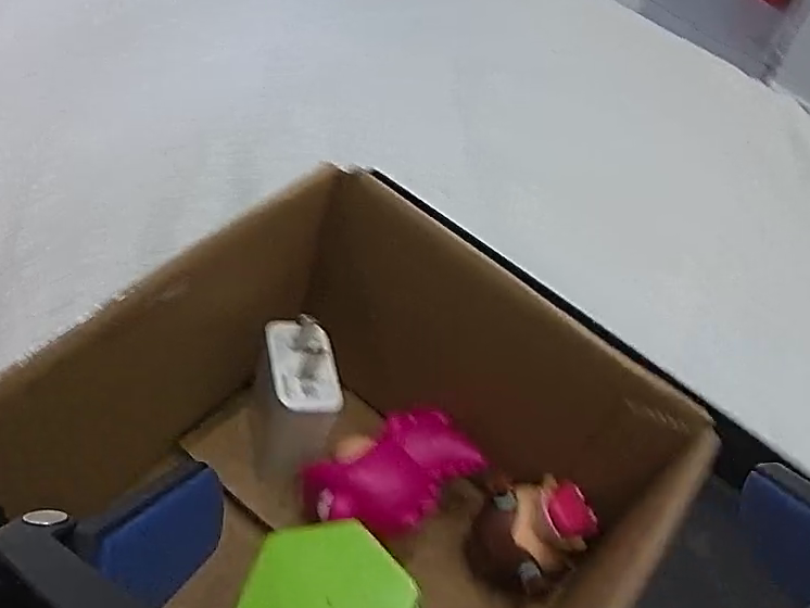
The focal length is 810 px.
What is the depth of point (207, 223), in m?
0.368
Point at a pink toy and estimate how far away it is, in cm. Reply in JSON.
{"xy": [387, 480], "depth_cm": 25.0}
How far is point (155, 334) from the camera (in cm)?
23.4
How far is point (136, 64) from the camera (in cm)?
44.1
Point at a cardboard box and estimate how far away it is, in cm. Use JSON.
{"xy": [429, 324], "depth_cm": 27.3}
